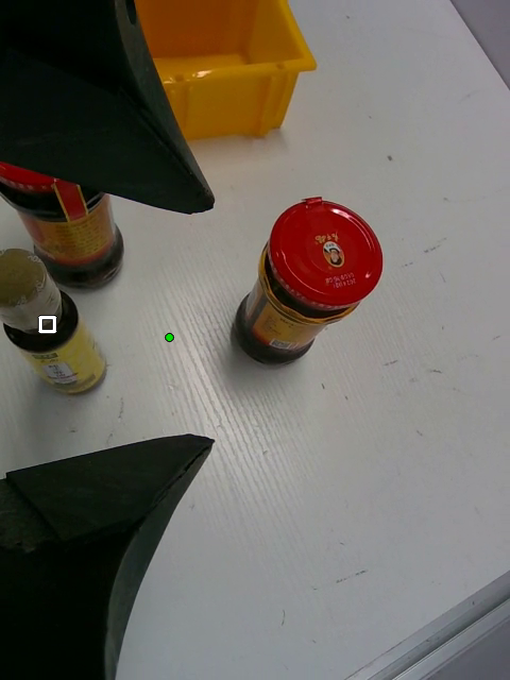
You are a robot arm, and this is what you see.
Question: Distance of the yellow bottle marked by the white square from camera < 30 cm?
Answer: Yes

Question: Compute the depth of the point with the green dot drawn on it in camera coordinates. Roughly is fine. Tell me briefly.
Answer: It's about 33 cm away.

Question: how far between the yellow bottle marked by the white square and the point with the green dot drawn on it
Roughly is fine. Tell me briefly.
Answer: I'd say 14 cm.

